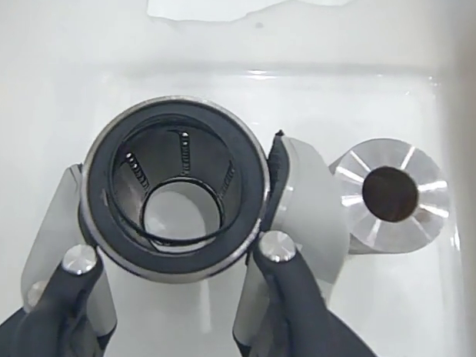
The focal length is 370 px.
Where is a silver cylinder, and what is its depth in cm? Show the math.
Position in the image: (393, 190)
Endpoints: (381, 139), (406, 252)
Size in pixels = sqrt((406 - 381)**2 + (252 - 139)**2) = 116 px
Real size ~ 3.8 cm
Depth = focal length * real size / size in pixels = 370 * 3.8 / 116 = 12.1 cm
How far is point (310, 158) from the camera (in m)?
0.107
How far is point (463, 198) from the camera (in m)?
0.158
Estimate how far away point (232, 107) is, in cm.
18.3
